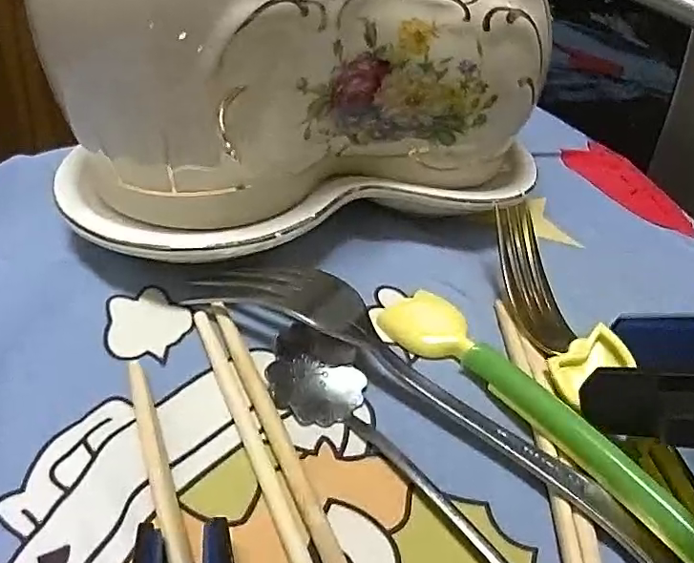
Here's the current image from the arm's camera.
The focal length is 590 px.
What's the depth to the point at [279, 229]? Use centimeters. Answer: 17.3 cm
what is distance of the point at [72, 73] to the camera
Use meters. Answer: 0.137 m
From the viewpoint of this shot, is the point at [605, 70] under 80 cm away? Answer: yes
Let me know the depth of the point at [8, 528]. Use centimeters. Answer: 10.9 cm
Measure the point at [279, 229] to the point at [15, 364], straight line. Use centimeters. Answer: 8.6 cm
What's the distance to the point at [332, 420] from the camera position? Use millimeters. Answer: 150 mm
